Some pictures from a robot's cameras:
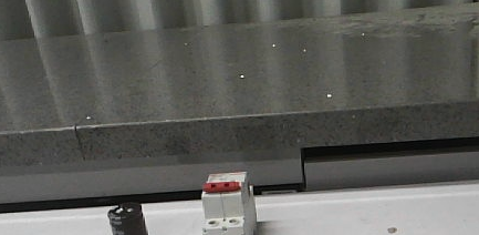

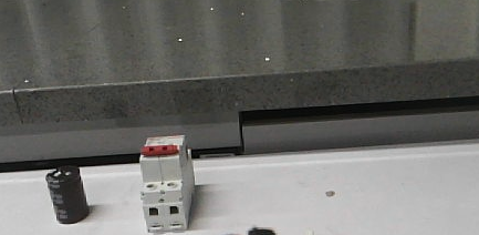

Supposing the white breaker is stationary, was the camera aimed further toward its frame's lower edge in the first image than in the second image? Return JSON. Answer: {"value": "no"}
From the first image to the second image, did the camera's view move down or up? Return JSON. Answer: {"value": "down"}
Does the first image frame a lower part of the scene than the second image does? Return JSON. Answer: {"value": "no"}
